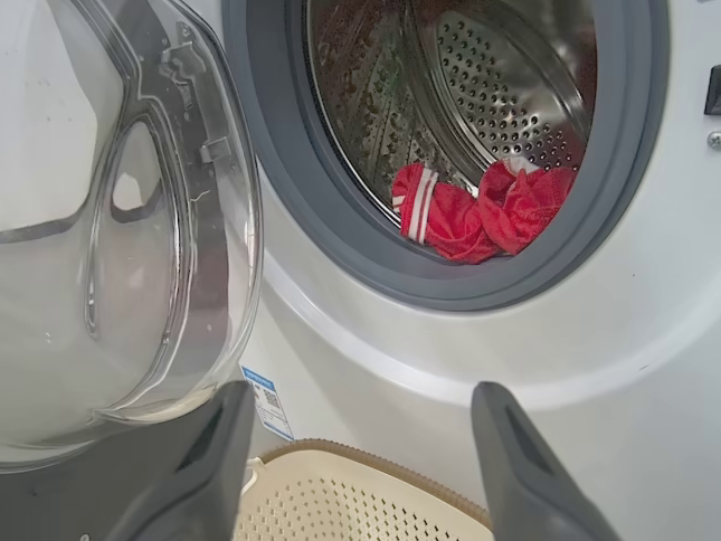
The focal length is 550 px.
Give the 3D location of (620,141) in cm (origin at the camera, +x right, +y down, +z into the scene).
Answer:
(13.1, -6.4, 28.4)

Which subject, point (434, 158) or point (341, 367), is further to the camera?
point (434, 158)

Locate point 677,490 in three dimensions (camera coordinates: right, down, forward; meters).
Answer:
(0.199, 0.138, 0.337)

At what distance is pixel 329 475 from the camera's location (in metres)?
0.549

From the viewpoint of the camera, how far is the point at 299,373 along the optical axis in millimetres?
593

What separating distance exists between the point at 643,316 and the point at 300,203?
28.2 cm

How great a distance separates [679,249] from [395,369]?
0.847ft

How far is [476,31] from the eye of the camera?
0.659 m

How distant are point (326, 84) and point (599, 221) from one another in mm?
314

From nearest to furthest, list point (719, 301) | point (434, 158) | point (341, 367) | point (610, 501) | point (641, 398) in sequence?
point (719, 301), point (641, 398), point (610, 501), point (341, 367), point (434, 158)

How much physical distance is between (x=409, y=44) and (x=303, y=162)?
0.283 meters

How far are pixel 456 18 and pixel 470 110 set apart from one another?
10.4 cm

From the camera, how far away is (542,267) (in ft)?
1.144

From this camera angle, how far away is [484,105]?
68.8 centimetres

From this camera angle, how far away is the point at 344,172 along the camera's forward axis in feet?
1.708

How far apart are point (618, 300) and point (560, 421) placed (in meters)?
0.100

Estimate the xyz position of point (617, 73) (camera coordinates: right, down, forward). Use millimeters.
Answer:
(123, -94, 271)

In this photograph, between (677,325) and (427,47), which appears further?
(427,47)

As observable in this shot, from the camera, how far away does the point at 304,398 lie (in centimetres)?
61.3

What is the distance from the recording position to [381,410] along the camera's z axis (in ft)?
1.705

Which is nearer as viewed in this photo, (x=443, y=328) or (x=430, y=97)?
(x=443, y=328)

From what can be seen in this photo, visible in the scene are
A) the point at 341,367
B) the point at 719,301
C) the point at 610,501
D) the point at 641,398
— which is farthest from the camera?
the point at 341,367

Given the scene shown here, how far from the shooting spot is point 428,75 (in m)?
0.705
